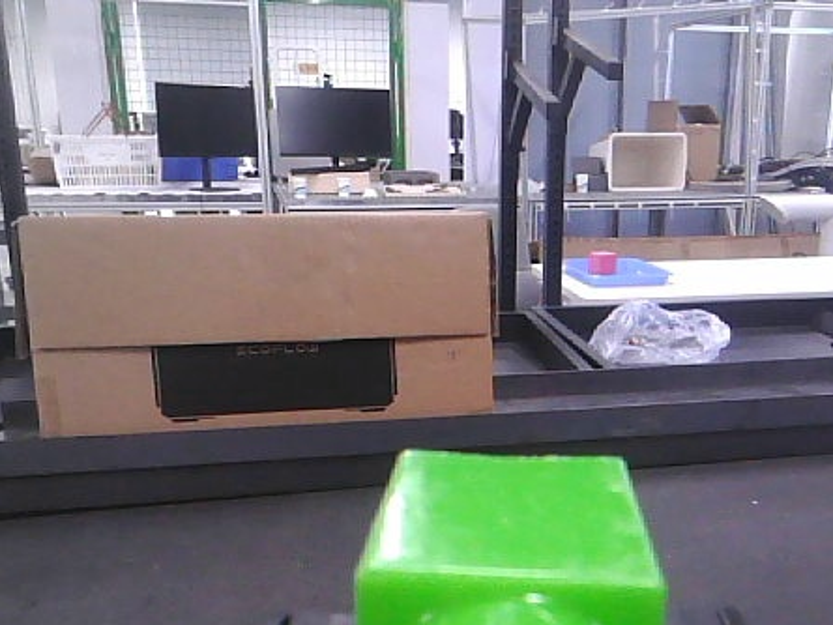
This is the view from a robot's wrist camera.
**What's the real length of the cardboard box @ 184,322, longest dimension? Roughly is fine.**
It comes to about 0.4 m.

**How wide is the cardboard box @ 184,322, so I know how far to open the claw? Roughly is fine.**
My estimate is 0.2 m.

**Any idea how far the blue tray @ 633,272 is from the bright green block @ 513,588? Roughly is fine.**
Just about 2.2 m.

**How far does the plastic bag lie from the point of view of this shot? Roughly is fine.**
It's 1.7 m away.

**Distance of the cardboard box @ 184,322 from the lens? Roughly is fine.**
About 0.9 m.

